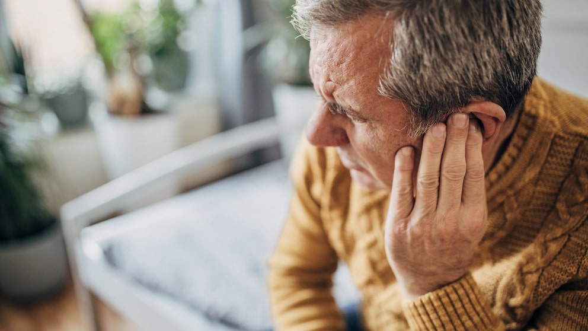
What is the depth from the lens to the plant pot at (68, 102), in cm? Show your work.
Edge pixels: (47, 105), (84, 88)
True size across the line of sight ≈ 21.0 cm
Size in pixels = √((84 − 47)² + (105 − 88)²) = 41 px
Focal length ≈ 470 px
Distance from the camera = focal length × true size / size in pixels = 470 × 21.0 / 41 = 240.7 cm
